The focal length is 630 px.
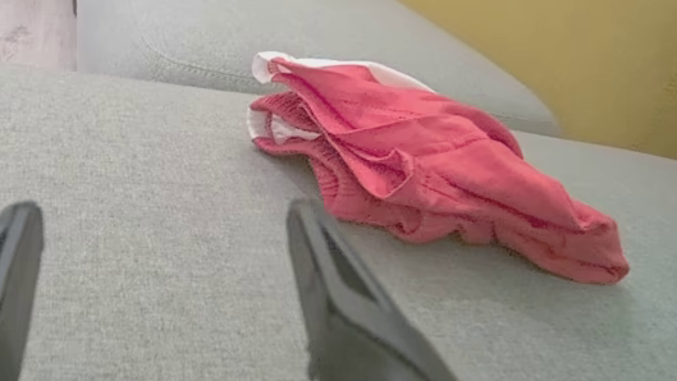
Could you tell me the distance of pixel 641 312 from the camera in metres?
0.358

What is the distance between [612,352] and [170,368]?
0.204m

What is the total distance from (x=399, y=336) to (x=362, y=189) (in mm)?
230

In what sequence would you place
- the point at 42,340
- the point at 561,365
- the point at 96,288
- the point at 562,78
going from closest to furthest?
1. the point at 42,340
2. the point at 96,288
3. the point at 561,365
4. the point at 562,78

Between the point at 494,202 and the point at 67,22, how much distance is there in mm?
1612

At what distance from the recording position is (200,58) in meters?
0.650

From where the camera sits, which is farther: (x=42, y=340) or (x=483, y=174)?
(x=483, y=174)

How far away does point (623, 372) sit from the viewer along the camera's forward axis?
30.9cm

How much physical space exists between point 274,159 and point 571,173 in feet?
0.816

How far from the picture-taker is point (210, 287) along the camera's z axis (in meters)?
0.253

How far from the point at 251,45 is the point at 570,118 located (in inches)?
18.14

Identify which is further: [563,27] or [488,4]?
[488,4]

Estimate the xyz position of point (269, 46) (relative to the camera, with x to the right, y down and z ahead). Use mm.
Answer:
(-76, -161, 706)

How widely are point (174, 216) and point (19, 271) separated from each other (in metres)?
0.205

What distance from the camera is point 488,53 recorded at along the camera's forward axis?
1.082 m

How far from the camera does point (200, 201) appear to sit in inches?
11.95

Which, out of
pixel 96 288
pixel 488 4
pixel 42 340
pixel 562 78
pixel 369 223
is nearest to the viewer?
pixel 42 340

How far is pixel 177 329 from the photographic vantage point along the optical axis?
22.7 centimetres

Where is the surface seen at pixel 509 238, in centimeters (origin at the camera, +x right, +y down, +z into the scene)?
(8.1, 2.4, 34.4)

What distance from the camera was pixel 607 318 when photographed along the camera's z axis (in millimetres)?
341

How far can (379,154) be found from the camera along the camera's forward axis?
0.315 meters

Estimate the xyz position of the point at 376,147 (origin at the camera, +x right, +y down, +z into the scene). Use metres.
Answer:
(0.017, -0.021, 0.318)

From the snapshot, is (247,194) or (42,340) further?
(247,194)
